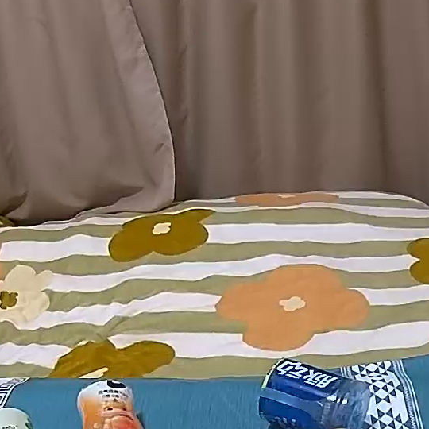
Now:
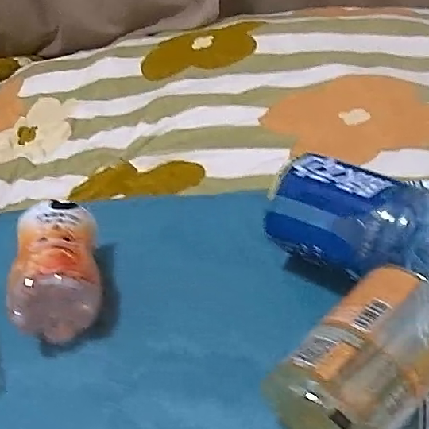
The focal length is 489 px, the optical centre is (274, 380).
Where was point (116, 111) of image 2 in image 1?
[89, 288]
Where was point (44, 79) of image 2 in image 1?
[20, 247]
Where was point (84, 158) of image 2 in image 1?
[65, 330]
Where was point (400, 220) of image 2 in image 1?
[343, 401]
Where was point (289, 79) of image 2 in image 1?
[237, 268]
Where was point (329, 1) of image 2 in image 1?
[265, 186]
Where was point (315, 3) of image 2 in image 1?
[253, 188]
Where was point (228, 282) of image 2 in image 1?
out of view
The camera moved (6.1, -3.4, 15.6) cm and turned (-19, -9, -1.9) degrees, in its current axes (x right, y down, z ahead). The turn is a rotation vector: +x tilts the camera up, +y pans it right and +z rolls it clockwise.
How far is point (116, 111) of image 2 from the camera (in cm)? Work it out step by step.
Match in image 1: (89, 288)
Lens distortion: too large to triangulate
Depth ≈ 81.8 cm
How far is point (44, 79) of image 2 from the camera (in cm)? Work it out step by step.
Match in image 1: (20, 247)
Lens distortion: too large to triangulate
Depth ≈ 93.4 cm
